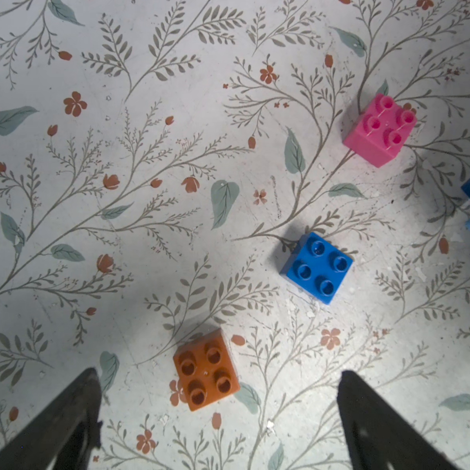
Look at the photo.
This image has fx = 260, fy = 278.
Input: Would a person facing the camera see the pink end brick at <382, 128> to the right of the orange brick at <202, 359>?
Output: no
Input: Is it wrong to say the pink end brick at <382, 128> isn't to the left of the orange brick at <202, 359>?
Output: no
